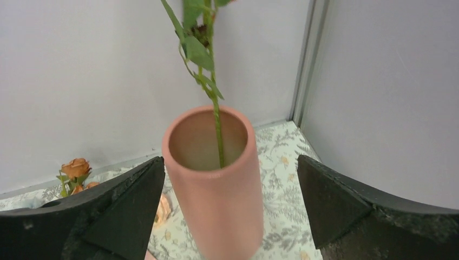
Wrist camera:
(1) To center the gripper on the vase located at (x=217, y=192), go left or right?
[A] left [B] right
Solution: A
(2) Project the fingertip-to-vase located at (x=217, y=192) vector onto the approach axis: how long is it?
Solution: 1.2 cm
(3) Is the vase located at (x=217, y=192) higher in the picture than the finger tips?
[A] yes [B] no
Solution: B
